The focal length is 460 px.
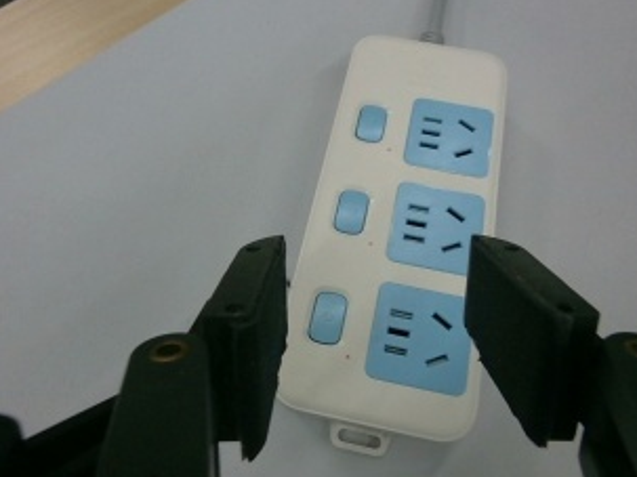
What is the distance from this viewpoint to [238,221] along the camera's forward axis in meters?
0.21

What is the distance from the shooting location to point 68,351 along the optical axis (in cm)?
19.2

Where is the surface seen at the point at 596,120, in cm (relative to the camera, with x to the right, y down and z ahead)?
(14.5, -6.1, 22.9)

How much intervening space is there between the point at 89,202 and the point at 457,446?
0.633 feet

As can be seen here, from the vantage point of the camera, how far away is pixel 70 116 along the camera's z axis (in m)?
0.24

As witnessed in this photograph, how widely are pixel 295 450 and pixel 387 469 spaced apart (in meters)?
0.04

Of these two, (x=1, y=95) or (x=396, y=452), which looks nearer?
(x=396, y=452)

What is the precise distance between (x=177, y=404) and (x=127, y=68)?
23.5 centimetres

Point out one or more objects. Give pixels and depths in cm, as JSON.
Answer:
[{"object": "power strip", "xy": [408, 238], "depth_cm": 17.1}, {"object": "switch", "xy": [326, 316], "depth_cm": 16.2}]

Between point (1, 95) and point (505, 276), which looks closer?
point (505, 276)

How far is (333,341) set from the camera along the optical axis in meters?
0.16

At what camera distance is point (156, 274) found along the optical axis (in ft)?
0.67

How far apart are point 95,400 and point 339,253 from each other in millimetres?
114

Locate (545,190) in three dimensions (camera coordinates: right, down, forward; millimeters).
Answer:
(110, -23, 215)

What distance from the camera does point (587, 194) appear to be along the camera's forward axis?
0.21m

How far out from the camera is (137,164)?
22.5 cm

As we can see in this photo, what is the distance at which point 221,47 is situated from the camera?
0.25m

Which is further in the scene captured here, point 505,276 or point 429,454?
point 429,454
